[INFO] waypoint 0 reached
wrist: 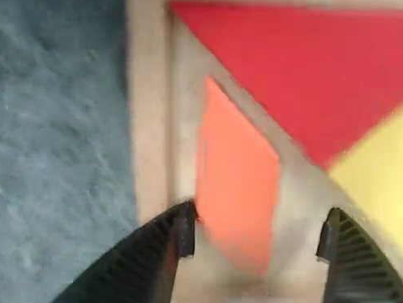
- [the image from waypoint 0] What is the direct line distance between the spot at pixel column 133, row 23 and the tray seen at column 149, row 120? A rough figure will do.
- 27mm
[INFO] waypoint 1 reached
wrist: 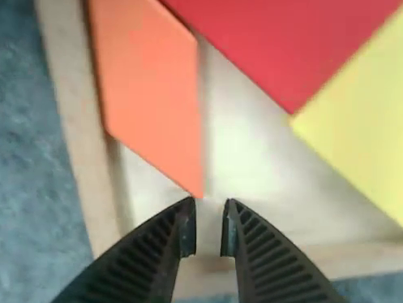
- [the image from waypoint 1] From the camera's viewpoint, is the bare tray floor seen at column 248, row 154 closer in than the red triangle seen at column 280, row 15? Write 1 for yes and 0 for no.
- 0
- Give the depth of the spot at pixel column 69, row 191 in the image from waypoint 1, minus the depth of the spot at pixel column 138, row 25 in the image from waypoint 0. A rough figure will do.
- 21mm
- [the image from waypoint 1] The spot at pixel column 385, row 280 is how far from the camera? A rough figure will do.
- 150mm
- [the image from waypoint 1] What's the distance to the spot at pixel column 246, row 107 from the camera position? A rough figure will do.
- 114mm
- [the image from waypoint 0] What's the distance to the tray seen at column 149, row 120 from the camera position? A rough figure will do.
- 109mm
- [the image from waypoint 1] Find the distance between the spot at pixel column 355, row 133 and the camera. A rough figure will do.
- 110mm
